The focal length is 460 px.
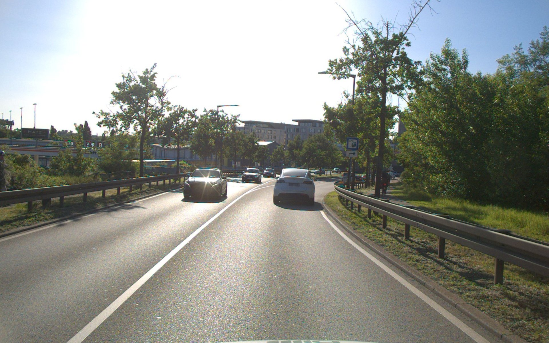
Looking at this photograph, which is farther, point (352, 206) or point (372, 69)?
point (352, 206)

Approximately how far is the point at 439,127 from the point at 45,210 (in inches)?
755

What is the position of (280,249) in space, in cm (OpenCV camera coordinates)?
(2, 150, 902)

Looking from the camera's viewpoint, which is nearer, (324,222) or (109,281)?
(109,281)

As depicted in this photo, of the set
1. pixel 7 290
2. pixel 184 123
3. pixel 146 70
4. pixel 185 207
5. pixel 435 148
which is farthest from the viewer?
pixel 184 123

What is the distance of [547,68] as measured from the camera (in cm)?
4473

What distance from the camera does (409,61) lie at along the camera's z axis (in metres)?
13.4

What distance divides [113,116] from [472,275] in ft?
76.4

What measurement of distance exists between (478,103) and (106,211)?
17301mm

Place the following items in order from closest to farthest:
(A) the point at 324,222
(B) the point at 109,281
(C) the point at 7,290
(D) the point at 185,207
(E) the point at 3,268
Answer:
1. (C) the point at 7,290
2. (B) the point at 109,281
3. (E) the point at 3,268
4. (A) the point at 324,222
5. (D) the point at 185,207

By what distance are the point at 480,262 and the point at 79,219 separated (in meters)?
10.3

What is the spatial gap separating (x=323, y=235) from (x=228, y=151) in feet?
180

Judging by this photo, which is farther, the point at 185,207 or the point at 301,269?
the point at 185,207

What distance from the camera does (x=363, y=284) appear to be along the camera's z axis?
6.41m

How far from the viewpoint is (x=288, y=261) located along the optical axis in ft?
26.3

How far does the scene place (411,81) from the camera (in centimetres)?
1543

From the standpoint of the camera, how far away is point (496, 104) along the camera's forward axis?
71.9ft

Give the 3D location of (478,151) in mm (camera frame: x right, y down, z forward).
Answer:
(9625, -819, 22286)

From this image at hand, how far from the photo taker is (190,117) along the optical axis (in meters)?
38.6

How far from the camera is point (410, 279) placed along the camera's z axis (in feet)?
22.4

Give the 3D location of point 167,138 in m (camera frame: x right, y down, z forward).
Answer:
(-9.12, -2.40, 37.93)

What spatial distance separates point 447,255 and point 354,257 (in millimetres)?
1674

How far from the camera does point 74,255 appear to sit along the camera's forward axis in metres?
7.93
